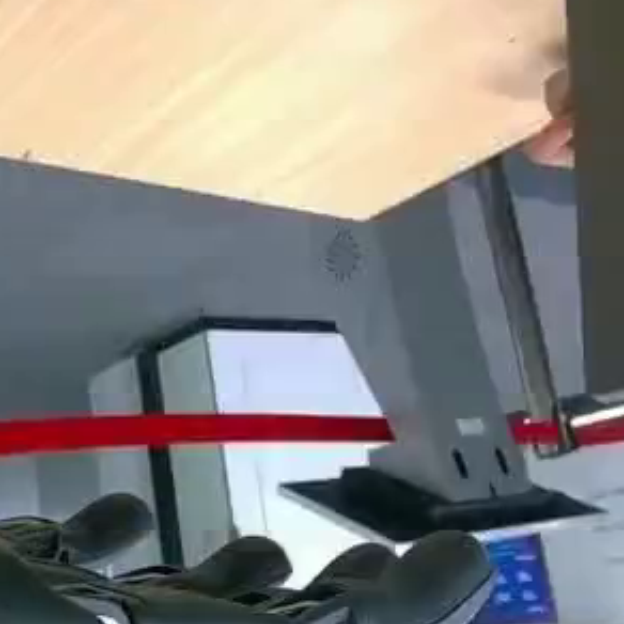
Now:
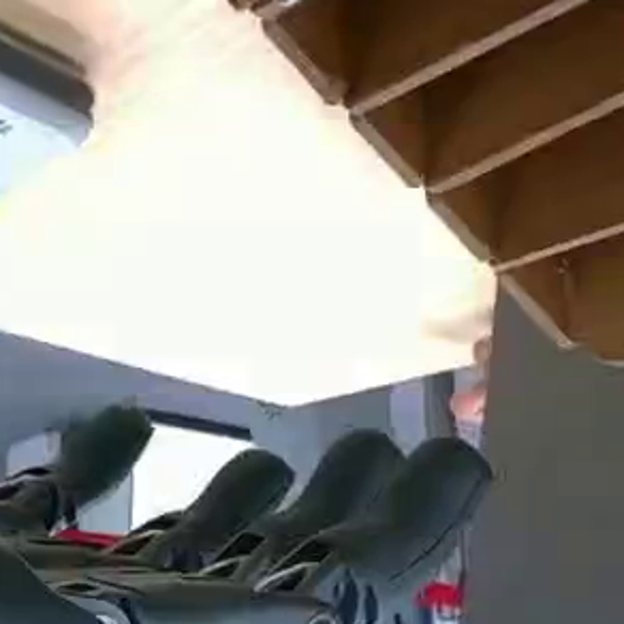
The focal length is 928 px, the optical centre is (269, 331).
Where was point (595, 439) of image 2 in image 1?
out of view
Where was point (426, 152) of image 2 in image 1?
out of view
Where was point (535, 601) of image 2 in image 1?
out of view
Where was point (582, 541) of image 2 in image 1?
out of view
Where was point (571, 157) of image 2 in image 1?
out of view
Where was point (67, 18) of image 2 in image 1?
out of view
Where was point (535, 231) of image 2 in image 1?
out of view
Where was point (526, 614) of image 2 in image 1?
out of view
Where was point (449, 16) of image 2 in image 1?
out of view
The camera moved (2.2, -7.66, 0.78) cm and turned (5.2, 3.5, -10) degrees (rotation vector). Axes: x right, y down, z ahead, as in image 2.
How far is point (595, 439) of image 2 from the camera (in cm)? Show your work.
In image 1: out of view, so can't triangulate
Depth by eye ≈ 29.6 cm
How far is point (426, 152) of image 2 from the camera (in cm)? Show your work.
In image 1: out of view, so can't triangulate
Depth by eye ≈ 19.4 cm
